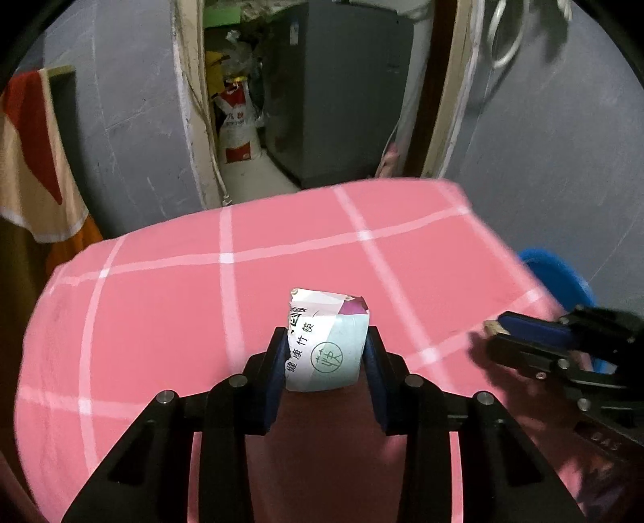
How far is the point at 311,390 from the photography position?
0.105 meters

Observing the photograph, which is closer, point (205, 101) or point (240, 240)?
point (240, 240)

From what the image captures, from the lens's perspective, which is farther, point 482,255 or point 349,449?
point 482,255

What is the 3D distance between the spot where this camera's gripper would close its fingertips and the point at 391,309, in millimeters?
47

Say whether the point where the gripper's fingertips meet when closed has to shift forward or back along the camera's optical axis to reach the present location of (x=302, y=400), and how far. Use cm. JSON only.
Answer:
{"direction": "back", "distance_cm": 2.1}

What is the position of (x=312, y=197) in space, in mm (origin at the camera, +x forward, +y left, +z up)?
(215, 10, 66)

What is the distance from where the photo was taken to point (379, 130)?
94.6 cm

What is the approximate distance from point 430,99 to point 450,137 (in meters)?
0.144

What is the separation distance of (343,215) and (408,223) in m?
0.055

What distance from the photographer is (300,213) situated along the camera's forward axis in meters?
0.199

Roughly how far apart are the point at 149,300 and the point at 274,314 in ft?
0.279

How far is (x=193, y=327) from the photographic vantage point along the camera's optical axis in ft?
0.417

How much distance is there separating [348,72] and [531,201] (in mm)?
763

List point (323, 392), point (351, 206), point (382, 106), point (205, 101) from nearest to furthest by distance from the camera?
1. point (323, 392)
2. point (351, 206)
3. point (205, 101)
4. point (382, 106)

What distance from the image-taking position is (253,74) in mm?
981

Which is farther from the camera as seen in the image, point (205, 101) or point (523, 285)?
point (205, 101)

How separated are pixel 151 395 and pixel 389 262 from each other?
0.174m

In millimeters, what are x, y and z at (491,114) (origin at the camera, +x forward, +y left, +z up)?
(539, -541, 506)

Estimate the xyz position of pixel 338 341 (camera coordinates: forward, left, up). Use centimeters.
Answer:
(10.4, -0.6, -3.1)

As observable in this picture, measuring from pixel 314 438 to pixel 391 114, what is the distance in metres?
1.148

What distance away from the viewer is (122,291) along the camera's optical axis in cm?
12.7

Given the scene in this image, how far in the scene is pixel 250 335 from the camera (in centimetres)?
13.0

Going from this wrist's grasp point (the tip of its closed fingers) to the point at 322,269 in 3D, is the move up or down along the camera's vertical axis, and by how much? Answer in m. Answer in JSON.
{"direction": "up", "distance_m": 0.036}

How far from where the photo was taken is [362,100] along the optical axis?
799mm

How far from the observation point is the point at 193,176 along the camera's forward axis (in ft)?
1.468

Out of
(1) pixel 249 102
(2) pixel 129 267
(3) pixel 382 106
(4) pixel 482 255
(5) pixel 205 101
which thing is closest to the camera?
(2) pixel 129 267

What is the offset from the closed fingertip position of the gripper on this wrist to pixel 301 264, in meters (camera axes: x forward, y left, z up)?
(0.035, 0.015, 0.039)
